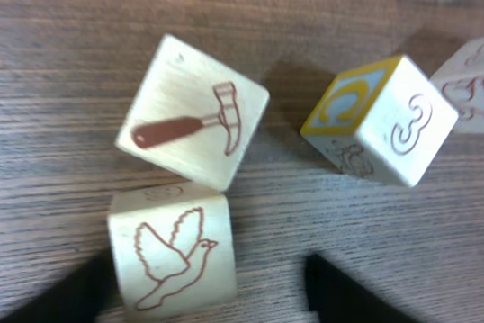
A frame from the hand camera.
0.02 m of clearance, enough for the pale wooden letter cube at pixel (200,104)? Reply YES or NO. NO
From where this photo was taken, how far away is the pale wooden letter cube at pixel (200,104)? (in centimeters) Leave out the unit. 7.4
